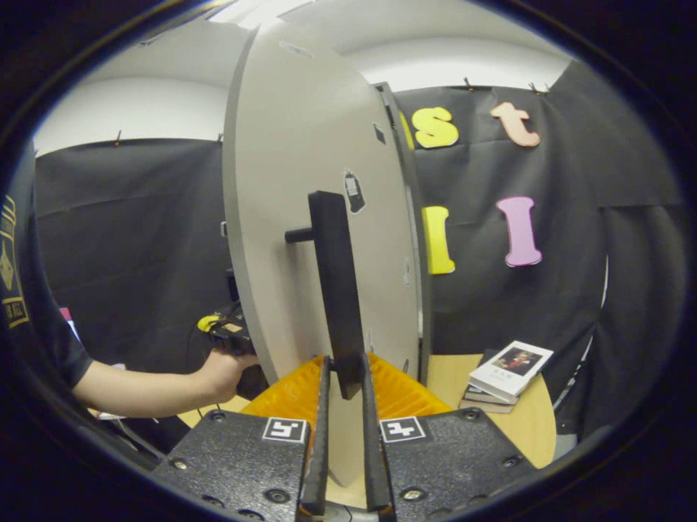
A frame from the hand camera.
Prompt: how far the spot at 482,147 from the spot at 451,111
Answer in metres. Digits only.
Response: 0.247

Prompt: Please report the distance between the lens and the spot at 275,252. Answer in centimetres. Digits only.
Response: 11.9

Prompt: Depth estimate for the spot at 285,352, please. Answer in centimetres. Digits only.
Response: 11.7

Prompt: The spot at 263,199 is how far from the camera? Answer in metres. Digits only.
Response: 0.112

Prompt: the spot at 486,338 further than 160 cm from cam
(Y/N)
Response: N

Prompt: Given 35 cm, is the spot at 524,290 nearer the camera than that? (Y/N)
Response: N

